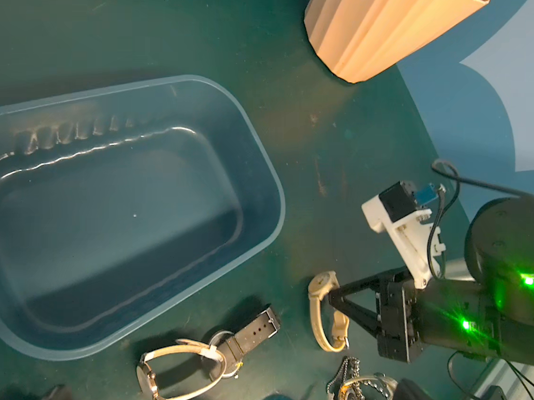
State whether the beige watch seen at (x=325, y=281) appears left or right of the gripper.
Right.
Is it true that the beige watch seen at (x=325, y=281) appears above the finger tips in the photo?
Yes.
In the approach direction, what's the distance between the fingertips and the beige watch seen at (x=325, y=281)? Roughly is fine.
22 cm.
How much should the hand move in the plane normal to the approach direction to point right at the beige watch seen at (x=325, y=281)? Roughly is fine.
10 cm right / 15 cm down.
